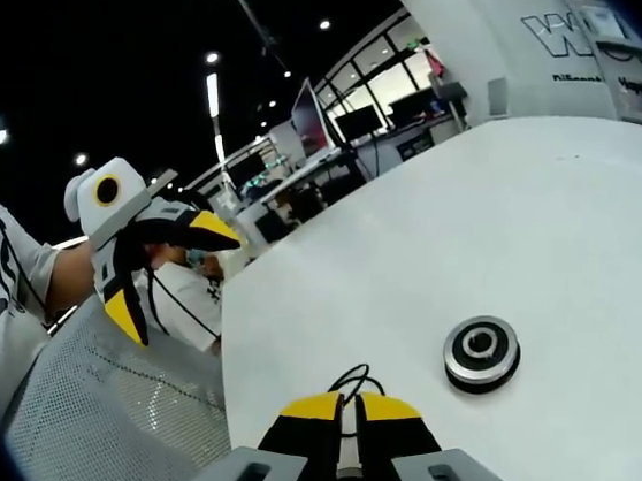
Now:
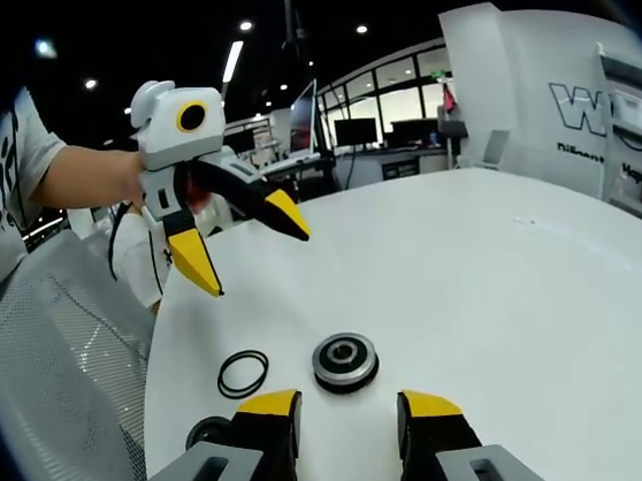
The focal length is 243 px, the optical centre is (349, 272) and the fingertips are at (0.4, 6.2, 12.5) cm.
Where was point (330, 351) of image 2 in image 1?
[465, 344]
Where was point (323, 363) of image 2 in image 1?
[459, 359]
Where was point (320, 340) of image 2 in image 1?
[445, 333]
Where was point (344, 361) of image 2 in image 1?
[484, 354]
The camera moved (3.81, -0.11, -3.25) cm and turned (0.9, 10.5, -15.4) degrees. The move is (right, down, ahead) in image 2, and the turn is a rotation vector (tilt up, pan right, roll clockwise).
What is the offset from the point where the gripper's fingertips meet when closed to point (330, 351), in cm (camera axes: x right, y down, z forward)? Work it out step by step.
In image 1: (465, 344)
Lens distortion: too large to triangulate
Depth by eye ≈ 15.2 cm
Right of the camera ≈ -1.2 cm
Down from the camera ≈ 5.1 cm
Offset = (right, down, depth) - fingertips = (-1.2, 5.1, 15.2) - (0.4, 6.2, 12.5) = (-1.6, -1.1, 2.7) cm
Would the fingertips close on that exact spot? no
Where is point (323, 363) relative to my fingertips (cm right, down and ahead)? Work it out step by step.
In image 1: (459, 359)
Lens distortion: too large to triangulate
Depth by eye ≈ 14.7 cm
Right of the camera ≈ -1.6 cm
Down from the camera ≈ 5.8 cm
Offset = (right, down, depth) - fingertips = (-1.6, 5.8, 14.7) - (0.4, 6.2, 12.5) = (-2.0, -0.4, 2.2) cm
Would the fingertips close on that exact spot? no
